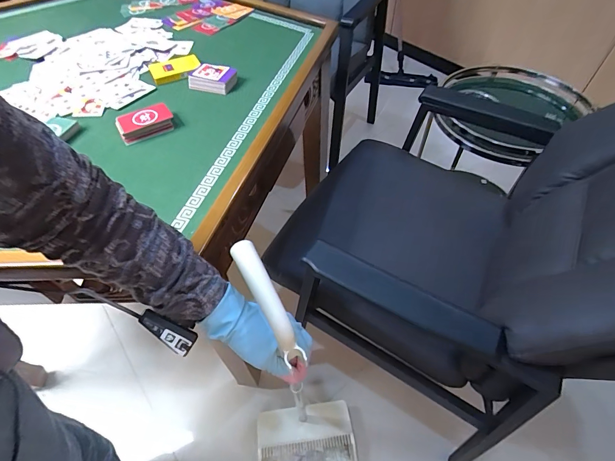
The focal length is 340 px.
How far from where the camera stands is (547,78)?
1.03 m

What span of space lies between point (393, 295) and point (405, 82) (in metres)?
1.92

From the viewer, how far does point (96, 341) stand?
1176 millimetres

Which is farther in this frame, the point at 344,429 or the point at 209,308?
the point at 344,429

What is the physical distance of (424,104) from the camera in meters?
0.82

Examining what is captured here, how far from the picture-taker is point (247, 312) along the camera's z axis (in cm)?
42.8

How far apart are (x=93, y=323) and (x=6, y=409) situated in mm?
848

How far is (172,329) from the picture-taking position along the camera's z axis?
400mm

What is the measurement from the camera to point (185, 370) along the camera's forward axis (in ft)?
3.73

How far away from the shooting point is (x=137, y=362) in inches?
45.52

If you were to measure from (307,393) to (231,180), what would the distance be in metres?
0.79

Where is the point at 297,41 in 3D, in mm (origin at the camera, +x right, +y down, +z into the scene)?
(-23, -463, 831)

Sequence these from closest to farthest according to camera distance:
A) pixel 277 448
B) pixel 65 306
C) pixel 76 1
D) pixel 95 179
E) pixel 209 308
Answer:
pixel 95 179 < pixel 209 308 < pixel 277 448 < pixel 76 1 < pixel 65 306

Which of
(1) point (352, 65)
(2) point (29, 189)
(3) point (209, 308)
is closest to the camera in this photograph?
(2) point (29, 189)

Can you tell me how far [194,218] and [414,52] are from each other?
2176 mm

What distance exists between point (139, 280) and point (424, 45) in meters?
2.64

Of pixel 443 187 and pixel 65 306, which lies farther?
pixel 65 306

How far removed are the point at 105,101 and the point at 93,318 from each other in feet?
2.77

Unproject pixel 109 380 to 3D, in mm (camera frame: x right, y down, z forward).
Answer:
(-657, 498, 1125)

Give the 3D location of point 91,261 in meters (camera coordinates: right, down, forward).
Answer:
(-0.215, 0.031, 0.339)

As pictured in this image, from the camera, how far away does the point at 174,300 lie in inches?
14.89

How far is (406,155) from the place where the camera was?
96.5 cm

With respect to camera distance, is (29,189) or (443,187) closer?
(29,189)
